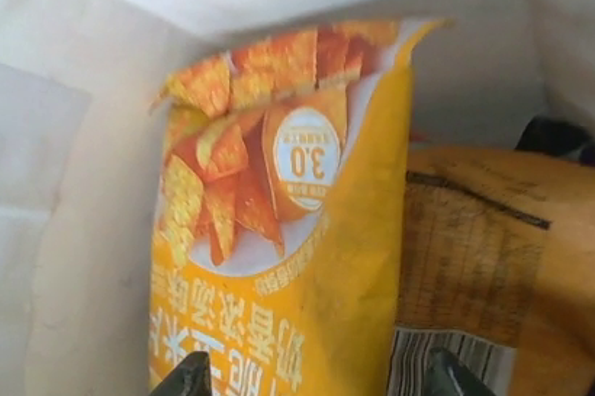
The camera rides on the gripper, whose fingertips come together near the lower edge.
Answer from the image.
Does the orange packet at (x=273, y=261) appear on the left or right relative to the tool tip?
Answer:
Going by the photo, left.
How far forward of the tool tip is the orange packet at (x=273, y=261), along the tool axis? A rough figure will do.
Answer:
Around 0.04 m forward.
